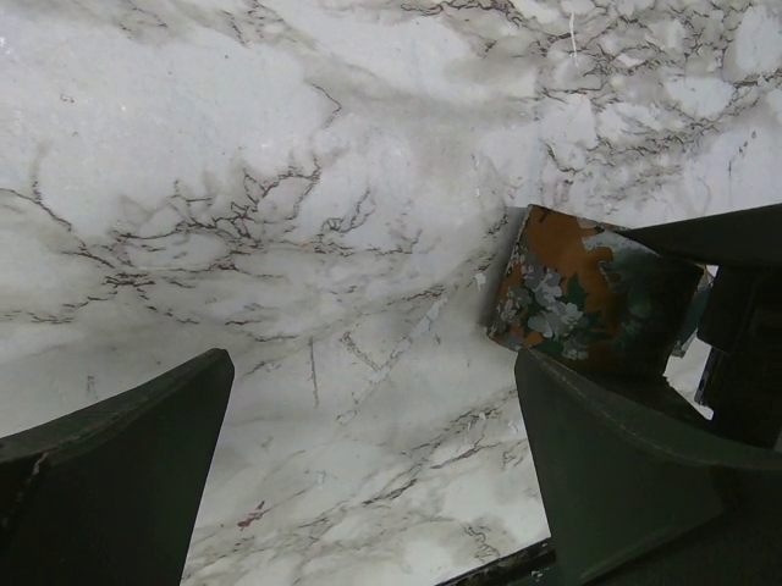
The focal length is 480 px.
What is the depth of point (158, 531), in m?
0.103
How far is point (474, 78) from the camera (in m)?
0.222
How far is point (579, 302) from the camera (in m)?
0.214
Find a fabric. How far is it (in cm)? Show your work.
Position in the image: (590, 298)
Edge pixels: (506, 269), (681, 327)
Size in pixels = sqrt((681 - 506)^2 + (327 - 269)^2) = 184 px
Actual size ≈ 8.5 cm
Distance from the camera = focal length * actual size / size in pixels = 480 * 8.5 / 184 = 22.2 cm
